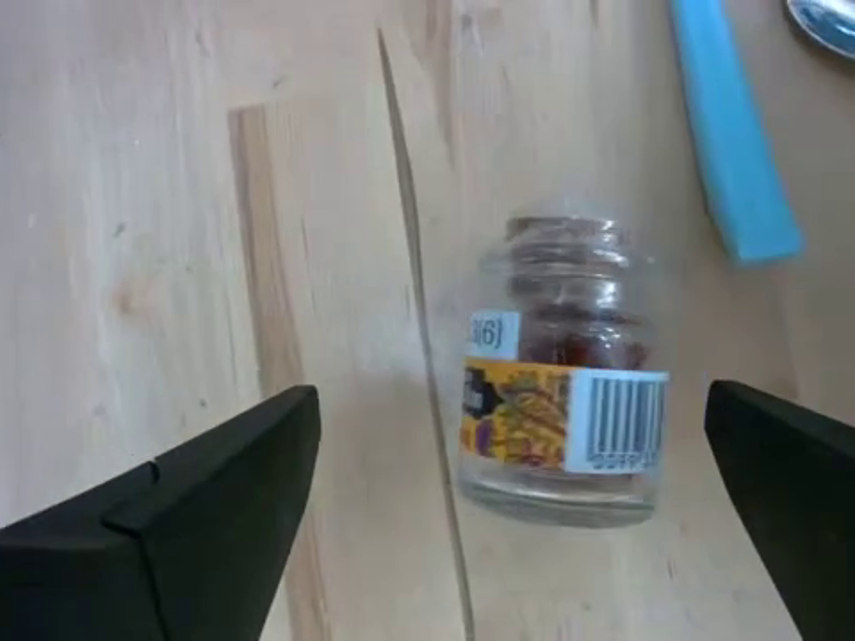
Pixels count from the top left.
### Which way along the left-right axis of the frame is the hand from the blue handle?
left

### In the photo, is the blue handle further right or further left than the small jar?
right

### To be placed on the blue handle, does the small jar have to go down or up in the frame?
up

